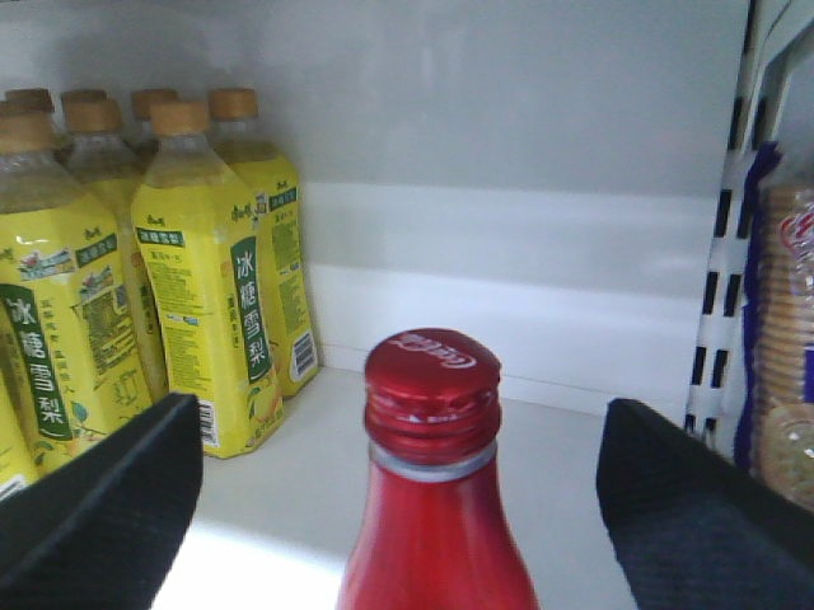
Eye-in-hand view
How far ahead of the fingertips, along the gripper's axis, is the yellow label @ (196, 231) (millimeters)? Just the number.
225
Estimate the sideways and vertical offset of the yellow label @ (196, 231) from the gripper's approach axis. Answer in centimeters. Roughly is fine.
left 11, then down 2
